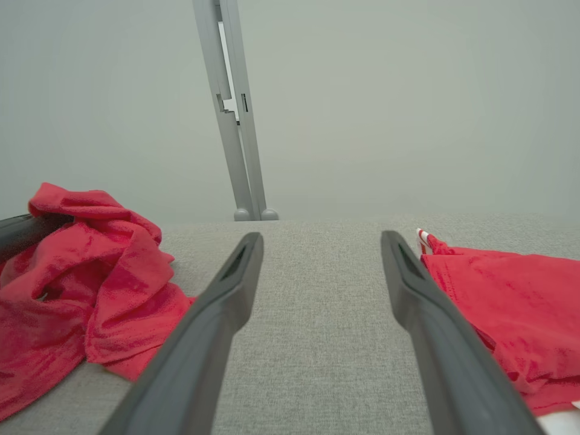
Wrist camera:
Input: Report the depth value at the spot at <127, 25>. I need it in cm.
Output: 58.7 centimetres.
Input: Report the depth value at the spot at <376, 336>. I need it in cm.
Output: 22.8 centimetres.
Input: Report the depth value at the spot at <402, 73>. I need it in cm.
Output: 56.8 centimetres.
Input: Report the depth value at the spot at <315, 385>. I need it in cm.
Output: 19.9 centimetres.
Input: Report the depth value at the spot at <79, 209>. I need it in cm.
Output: 24.0 centimetres.
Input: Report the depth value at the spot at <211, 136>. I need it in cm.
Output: 67.9 centimetres.
